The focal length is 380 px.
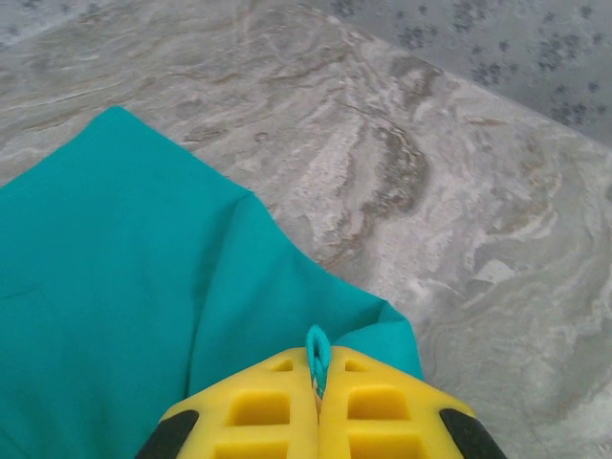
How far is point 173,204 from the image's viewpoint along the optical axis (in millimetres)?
289

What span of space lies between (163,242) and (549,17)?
1.574 ft

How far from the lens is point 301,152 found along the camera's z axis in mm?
346

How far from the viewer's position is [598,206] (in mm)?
355

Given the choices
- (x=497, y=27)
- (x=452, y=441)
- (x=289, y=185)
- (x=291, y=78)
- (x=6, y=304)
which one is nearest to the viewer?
(x=452, y=441)

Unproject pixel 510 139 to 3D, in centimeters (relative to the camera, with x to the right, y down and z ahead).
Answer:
(21.0, -9.6, 39.2)

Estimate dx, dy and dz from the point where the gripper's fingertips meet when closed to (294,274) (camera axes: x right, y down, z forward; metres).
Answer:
(-0.013, -0.004, 0.167)

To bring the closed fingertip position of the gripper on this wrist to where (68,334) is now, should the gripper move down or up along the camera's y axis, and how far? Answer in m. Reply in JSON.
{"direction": "down", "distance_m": 0.028}

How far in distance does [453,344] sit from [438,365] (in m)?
0.020

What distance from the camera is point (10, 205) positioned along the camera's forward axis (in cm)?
27.0

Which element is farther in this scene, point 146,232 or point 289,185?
point 289,185

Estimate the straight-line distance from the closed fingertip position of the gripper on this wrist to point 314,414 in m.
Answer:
0.031

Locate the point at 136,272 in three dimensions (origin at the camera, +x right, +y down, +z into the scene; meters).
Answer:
(-0.119, 0.029, 0.254)

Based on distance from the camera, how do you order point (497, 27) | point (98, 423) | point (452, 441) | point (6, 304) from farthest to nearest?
point (497, 27), point (6, 304), point (98, 423), point (452, 441)

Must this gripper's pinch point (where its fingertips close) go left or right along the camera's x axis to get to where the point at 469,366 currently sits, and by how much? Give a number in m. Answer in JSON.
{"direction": "right", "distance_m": 0.108}

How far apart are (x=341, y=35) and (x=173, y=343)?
0.403 metres

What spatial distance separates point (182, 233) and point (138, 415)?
122 mm

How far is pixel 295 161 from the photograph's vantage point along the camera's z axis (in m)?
0.339

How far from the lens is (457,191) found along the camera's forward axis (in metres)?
0.343

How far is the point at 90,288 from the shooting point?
0.244 metres

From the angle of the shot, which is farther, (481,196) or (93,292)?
(481,196)

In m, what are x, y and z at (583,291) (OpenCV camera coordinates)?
(0.222, 0.050, 0.302)

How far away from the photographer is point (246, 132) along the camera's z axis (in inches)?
13.82

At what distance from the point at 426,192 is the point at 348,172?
0.239 feet

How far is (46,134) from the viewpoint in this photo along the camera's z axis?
0.321m

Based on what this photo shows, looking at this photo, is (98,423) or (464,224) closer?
(98,423)
